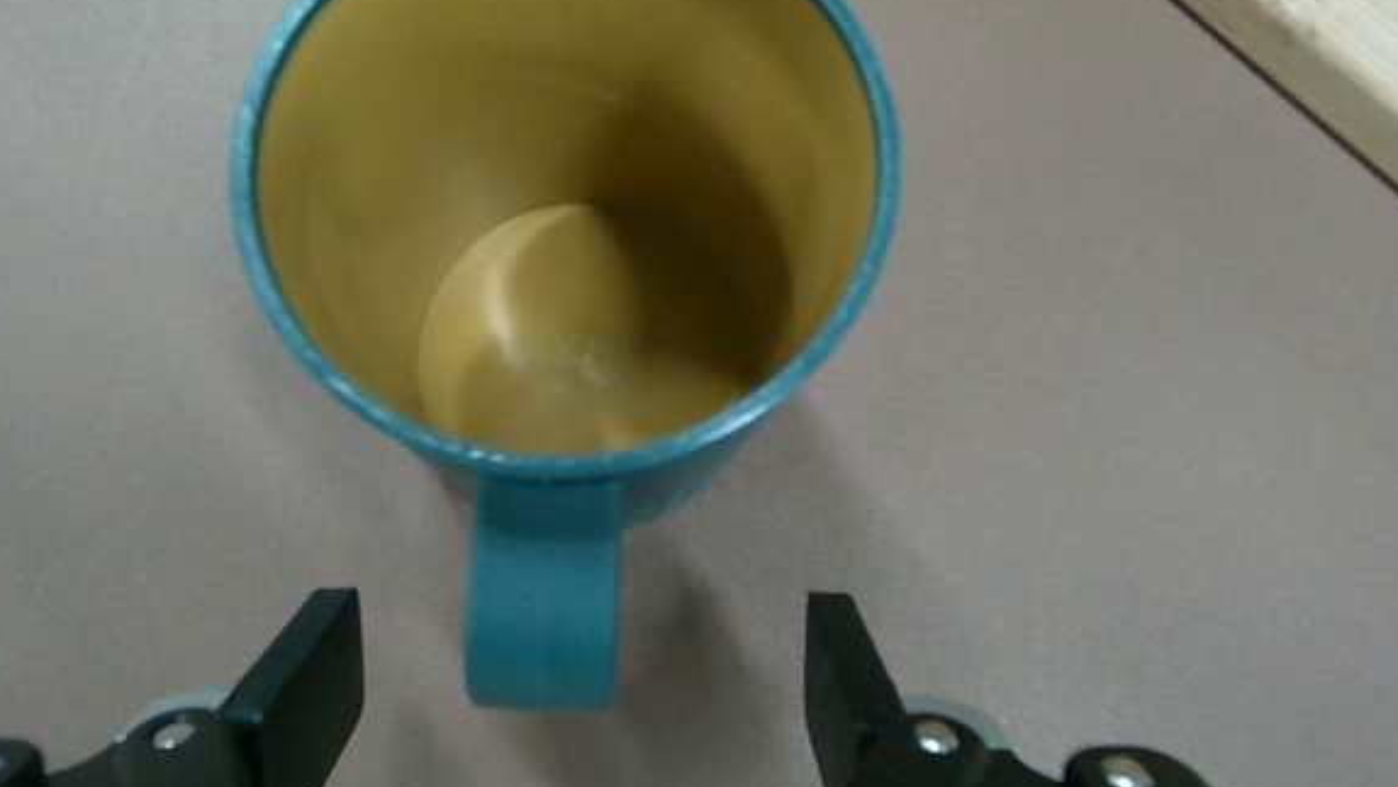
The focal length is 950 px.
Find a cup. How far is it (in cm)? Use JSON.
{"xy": [566, 149], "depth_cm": 18.7}
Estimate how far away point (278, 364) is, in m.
0.202
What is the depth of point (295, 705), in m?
0.128
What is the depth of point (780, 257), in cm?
17.8
